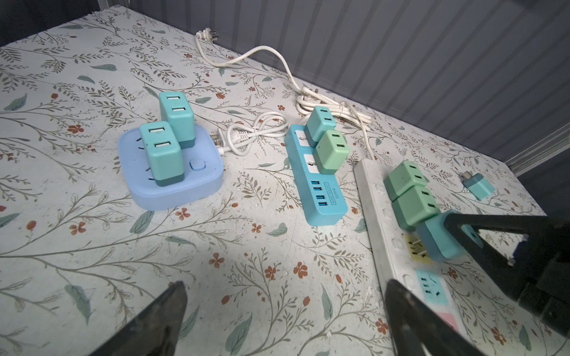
Q: If the white power strip tows the light blue cube socket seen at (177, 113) behind it, which way is the pair heading in the image, right or left?
A: right
Q: To give the teal plug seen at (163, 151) more sideways clearance from the white power strip, which way should the teal plug be slid in the image, right or left?
A: left
Q: Should a rope on the light blue cube socket be pulled leftwards to centre it in the frame?
A: no
Q: In which direction, left or right, would the teal plug travel across the frame if it were taken away from the middle?
A: left
